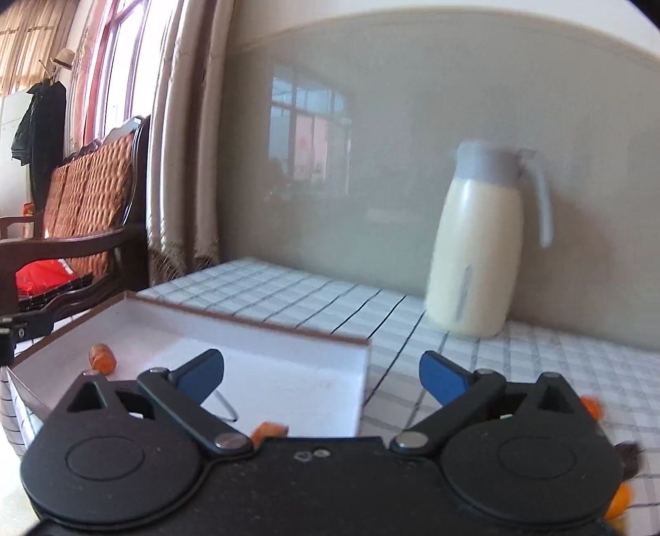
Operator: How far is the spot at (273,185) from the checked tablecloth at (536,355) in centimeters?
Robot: 61.5 centimeters
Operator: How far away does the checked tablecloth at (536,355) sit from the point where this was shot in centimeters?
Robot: 35.8 centimeters
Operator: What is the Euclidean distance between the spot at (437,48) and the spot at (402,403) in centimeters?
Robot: 58.3 centimeters
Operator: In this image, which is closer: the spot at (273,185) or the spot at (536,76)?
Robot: the spot at (536,76)
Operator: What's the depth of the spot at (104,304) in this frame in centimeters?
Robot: 32.8 centimeters
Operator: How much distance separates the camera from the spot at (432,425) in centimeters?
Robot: 6.2 centimeters
